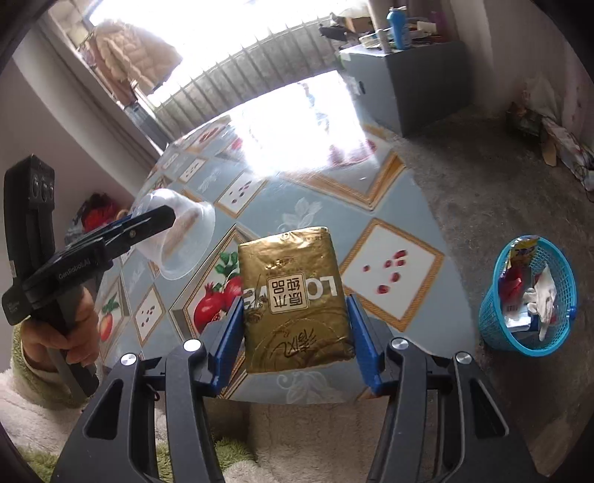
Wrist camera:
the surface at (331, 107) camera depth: 31 centimeters
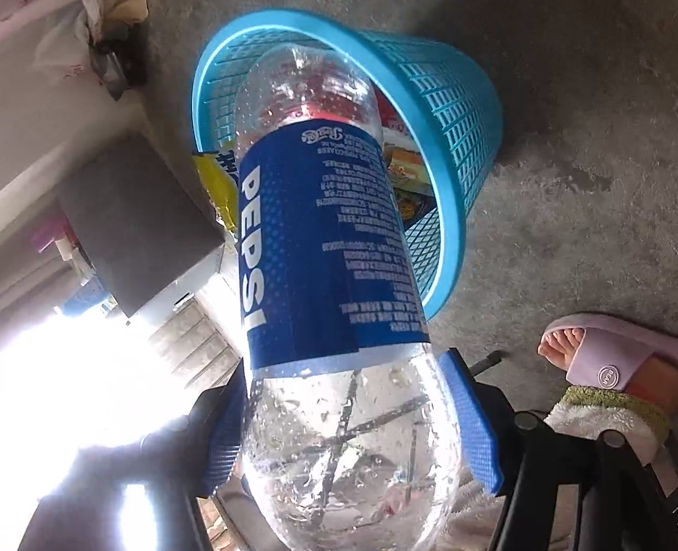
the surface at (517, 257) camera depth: 37 centimeters
